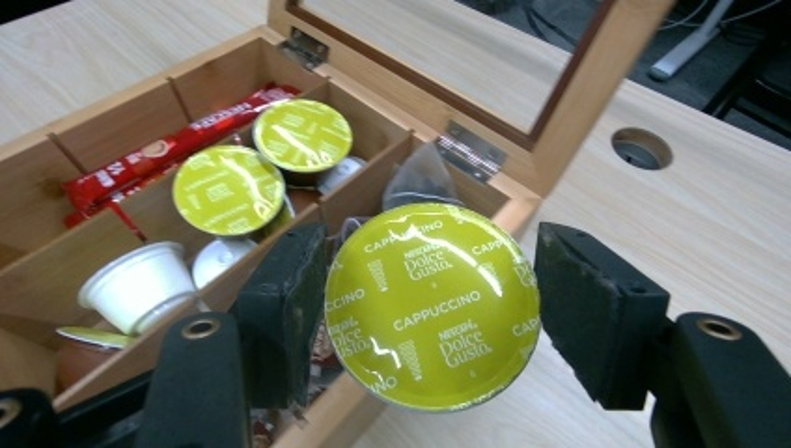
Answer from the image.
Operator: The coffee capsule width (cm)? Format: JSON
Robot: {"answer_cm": 4.6}
